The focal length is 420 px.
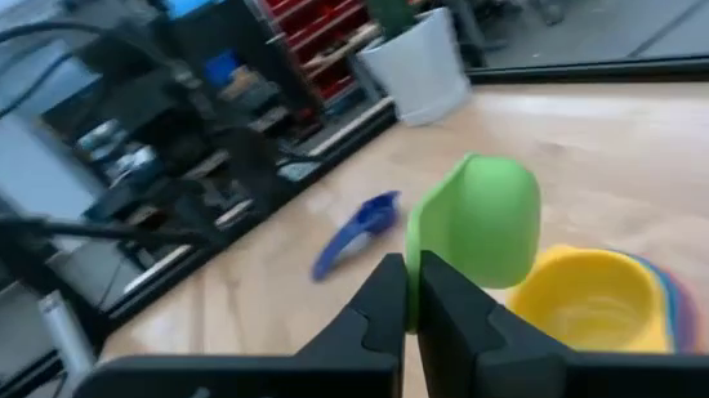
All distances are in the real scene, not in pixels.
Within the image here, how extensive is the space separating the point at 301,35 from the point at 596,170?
13.035ft

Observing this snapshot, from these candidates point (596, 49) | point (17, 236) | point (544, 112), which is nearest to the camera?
point (544, 112)

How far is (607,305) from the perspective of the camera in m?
0.197

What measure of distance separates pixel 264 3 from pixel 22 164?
3036 mm

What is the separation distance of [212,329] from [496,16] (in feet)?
14.263

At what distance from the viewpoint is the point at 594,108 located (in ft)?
1.412

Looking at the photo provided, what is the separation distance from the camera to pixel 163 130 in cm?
34.0

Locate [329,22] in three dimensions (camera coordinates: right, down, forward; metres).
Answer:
(-0.238, -1.682, 3.958)

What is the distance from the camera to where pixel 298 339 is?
39.0 cm

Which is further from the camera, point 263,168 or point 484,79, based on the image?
point 484,79

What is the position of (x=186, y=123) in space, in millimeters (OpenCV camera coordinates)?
(-140, -63, 348)

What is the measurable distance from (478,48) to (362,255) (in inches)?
142.30

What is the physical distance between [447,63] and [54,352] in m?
0.776

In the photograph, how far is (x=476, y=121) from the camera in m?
0.566

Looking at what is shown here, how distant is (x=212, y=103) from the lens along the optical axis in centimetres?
36.0

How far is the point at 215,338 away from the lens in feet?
1.554

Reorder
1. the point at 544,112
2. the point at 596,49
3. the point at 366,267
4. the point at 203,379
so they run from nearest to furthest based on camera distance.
the point at 203,379 → the point at 366,267 → the point at 544,112 → the point at 596,49

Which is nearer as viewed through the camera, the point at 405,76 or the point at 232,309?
the point at 232,309

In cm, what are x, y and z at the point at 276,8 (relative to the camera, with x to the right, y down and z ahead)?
(-73.9, -181.3, 395.3)

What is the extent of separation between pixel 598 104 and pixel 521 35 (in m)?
3.433

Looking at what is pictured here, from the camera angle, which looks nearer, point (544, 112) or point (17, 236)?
point (544, 112)

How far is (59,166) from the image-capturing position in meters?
4.421

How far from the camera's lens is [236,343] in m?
0.442
